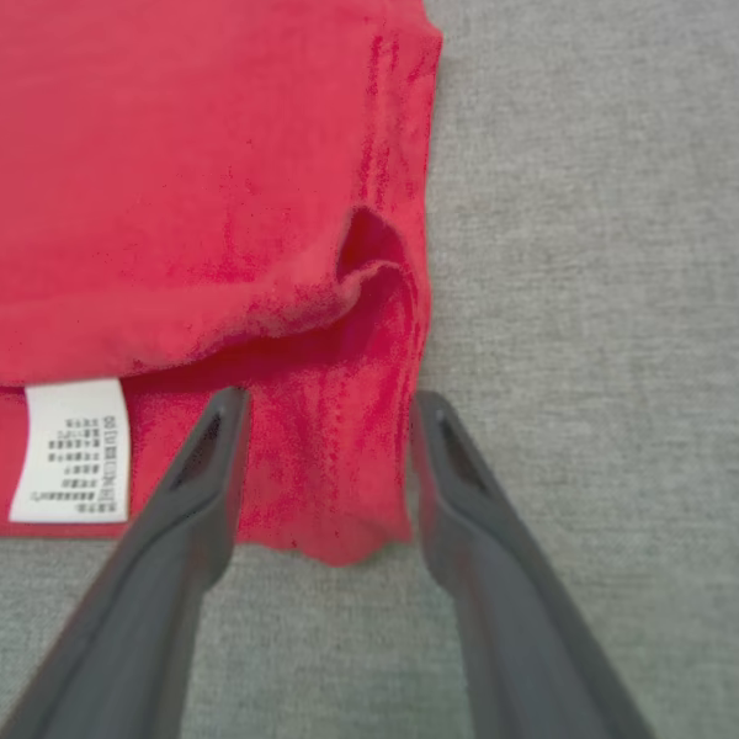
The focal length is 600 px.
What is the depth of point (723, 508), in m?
0.109
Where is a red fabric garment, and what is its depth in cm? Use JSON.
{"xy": [63, 173], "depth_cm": 18.4}
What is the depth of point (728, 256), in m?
0.128
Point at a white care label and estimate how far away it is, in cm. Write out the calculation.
Location: (79, 434)
Edges: (69, 383), (69, 522)
Span in the image = 522 - 383 = 139 px
Physical span ≈ 3.2 cm
Distance from the camera = focal length × physical span / span in the image = 600 × 3.2 / 139 = 13.8 cm
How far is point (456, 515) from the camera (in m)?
0.082
